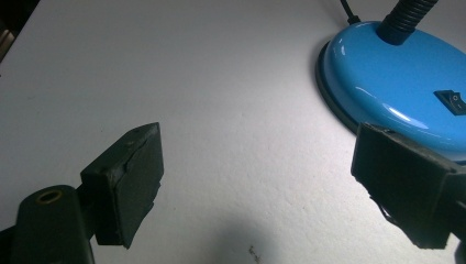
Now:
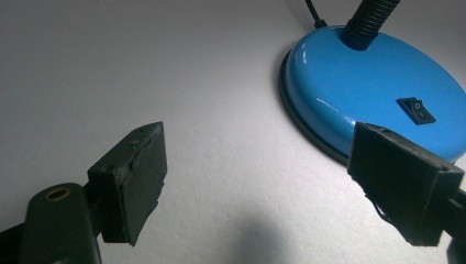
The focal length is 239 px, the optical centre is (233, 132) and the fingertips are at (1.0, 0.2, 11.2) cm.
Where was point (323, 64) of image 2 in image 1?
[361, 56]
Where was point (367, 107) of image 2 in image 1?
[405, 97]
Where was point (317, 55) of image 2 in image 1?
[354, 48]
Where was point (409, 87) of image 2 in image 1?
[446, 80]
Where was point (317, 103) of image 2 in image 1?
[355, 91]
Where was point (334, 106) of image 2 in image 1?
[373, 93]
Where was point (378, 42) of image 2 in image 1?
[415, 37]
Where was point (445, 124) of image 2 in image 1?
out of view
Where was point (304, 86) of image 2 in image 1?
[343, 75]
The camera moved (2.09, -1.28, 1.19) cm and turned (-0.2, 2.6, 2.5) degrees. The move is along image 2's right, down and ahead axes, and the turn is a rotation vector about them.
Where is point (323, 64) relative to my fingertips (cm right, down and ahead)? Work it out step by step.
Match in image 1: (361, 56)
Lens distortion: small
With the camera's turn undone = (361, 56) rotated by (0.2, -2.6, -2.5) degrees = (344, 52)
Parallax in x = 344 - 323 = 21 px
Pixels from centre = 344 - 233 = 111 px
Depth = (focal length * move right - pixels from centre * move ahead) / parallax = (239 * 2.09 - 111 * 1.19) / 21 = (499.51 - 132.09) / 21 = 367.42 / 21 = 17.5 cm
Right of the camera = (x - centre x) * depth / focal length = (323 - 233) * 17.5 / 239 = 6.6 cm
Down from the camera = (y - centre y) * depth / focal length = (64 - 132) * 17.5 / 239 = -5.0 cm
Offset = (right, down, depth) - fingertips = (6.6, -5.0, 17.5) - (1.0, 0.2, 11.2) = (5.6, -5.2, 6.3) cm
Would the fingertips close on that exact spot? no
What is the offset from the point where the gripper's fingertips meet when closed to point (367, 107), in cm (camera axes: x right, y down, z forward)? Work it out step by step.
Match in image 1: (405, 97)
Lens distortion: small
With the camera's turn undone = (405, 97) rotated by (0.2, -2.6, -2.5) degrees = (388, 90)
Parallax in x = 388 - 367 = 21 px
Pixels from centre = 388 - 233 = 155 px
Depth = (focal length * move right - pixels from centre * move ahead) / parallax = (239 * 2.09 - 155 * 1.19) / 21 = (499.51 - 184.45) / 21 = 315.06 / 21 = 15.0 cm
Right of the camera = (x - centre x) * depth / focal length = (367 - 233) * 15.0 / 239 = 8.4 cm
Down from the camera = (y - centre y) * depth / focal length = (107 - 132) * 15.0 / 239 = -1.6 cm
Offset = (right, down, depth) - fingertips = (8.4, -1.6, 15.0) - (1.0, 0.2, 11.2) = (7.4, -1.8, 3.8) cm
Would the fingertips close on that exact spot? no
